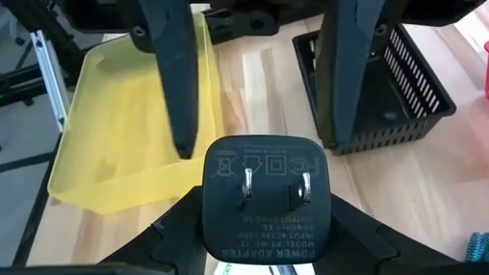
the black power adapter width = 3.2 cm.
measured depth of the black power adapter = 7.7 cm.
